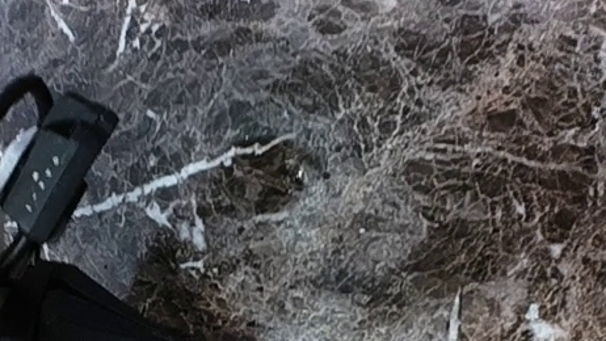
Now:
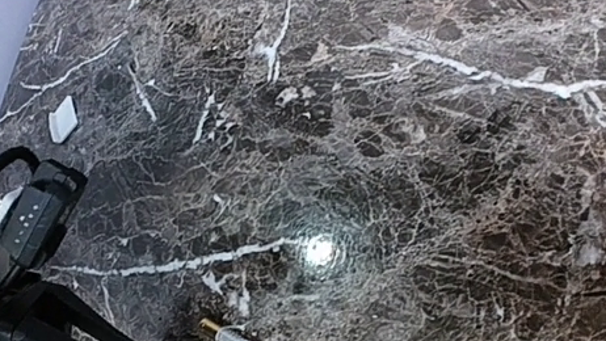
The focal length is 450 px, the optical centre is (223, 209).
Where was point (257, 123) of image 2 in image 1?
[187, 19]
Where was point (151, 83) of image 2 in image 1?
[65, 1]
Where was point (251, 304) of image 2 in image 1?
[206, 235]
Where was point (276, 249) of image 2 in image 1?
[227, 163]
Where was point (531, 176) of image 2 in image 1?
[536, 39]
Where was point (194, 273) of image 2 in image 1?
[136, 206]
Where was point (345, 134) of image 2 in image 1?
[295, 12]
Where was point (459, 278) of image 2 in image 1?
[464, 171]
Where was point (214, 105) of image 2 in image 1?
[136, 9]
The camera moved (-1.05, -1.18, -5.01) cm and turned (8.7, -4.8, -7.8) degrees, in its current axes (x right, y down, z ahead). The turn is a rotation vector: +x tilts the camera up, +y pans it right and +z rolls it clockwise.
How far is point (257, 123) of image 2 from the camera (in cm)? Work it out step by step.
Match in image 1: (187, 19)
Lens distortion: too large to triangulate
Depth by eye: about 29.5 cm
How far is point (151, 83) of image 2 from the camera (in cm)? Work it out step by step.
Match in image 1: (65, 1)
Lens distortion: too large to triangulate
Depth by eye: about 37.8 cm
